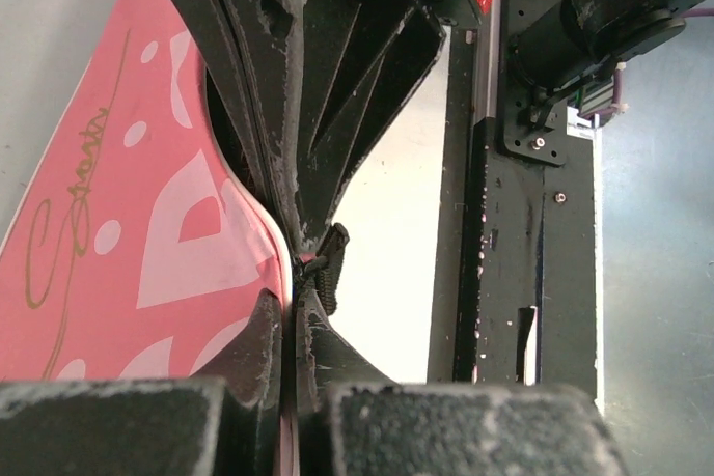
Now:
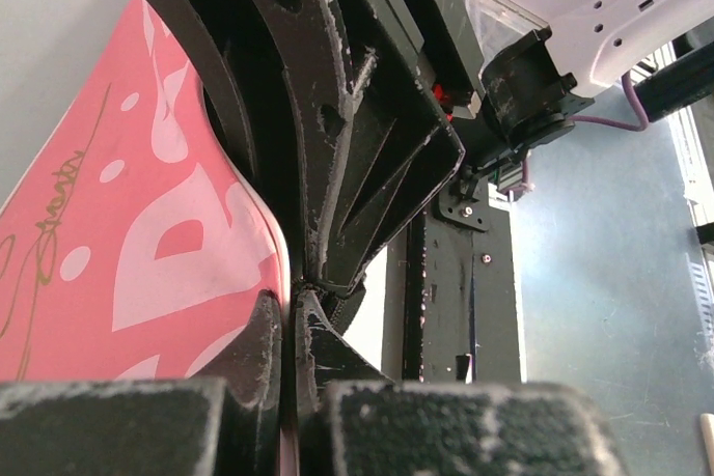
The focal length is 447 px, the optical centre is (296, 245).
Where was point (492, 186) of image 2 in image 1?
[572, 110]
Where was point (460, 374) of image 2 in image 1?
[523, 329]
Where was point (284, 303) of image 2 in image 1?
moved
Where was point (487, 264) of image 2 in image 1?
[560, 204]
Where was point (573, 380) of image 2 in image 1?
[662, 333]
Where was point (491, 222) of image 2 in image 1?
[568, 154]
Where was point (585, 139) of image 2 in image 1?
[704, 41]
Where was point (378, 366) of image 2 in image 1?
[428, 321]
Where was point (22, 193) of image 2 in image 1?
[46, 153]
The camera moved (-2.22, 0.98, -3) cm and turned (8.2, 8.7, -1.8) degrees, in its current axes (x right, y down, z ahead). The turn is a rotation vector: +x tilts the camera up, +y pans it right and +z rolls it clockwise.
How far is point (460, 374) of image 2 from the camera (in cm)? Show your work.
Match in image 1: (523, 329)
Lens distortion: small
With the camera's turn undone = (523, 329) rotated by (-8.2, -8.7, 1.8) degrees = (446, 396)
Shift in y = 396 - 374 = 22 px
Pixels from centre = 396 - 245 = 151 px
Depth = (focal length * move down - pixels from centre * move ahead) / shift = (447 * 0.98 - 151 * (-3)) / 22 = (438.06 - (-453)) / 22 = 891.06 / 22 = 40.5 cm
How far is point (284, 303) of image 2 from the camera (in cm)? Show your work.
Match in image 1: it moved, so can't triangulate
Depth by eye ≈ 12.9 cm
